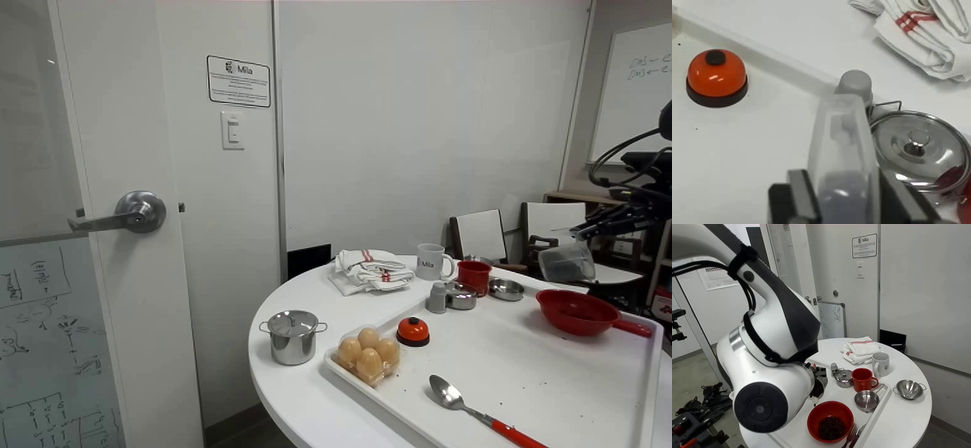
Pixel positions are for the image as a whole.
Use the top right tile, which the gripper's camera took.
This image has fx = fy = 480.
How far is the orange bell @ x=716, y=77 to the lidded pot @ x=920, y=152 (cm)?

Approximately 21.9 centimeters.

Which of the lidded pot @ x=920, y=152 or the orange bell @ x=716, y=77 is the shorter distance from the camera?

The lidded pot is nearer.

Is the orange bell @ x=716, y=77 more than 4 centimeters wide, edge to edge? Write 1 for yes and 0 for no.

1

